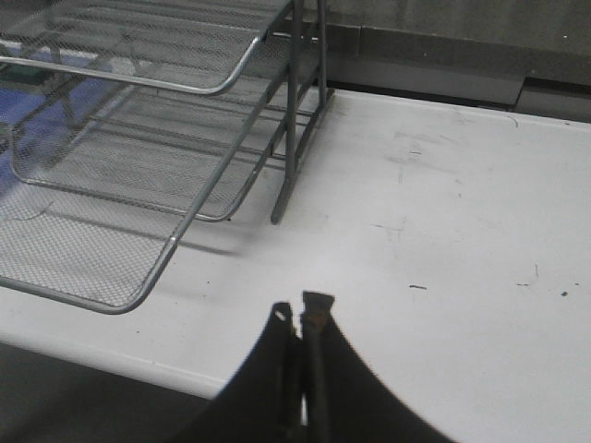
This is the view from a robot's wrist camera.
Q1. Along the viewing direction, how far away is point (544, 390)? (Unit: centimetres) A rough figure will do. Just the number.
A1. 34

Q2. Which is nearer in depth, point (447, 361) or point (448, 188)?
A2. point (447, 361)

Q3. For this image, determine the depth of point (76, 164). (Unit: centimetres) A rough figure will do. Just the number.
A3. 53

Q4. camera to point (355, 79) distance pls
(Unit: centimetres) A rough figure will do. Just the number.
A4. 66

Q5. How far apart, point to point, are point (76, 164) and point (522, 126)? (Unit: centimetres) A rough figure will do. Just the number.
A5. 56

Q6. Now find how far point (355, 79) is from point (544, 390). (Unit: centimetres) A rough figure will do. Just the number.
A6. 47

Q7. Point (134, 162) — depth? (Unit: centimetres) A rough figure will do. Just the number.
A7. 54

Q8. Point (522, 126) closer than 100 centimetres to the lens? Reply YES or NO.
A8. YES.

